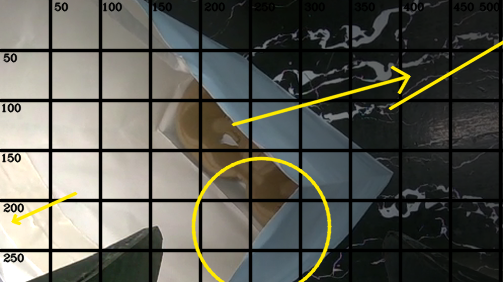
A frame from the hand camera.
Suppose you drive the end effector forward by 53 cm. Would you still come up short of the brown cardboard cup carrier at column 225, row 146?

No

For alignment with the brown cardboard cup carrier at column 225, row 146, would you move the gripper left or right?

left

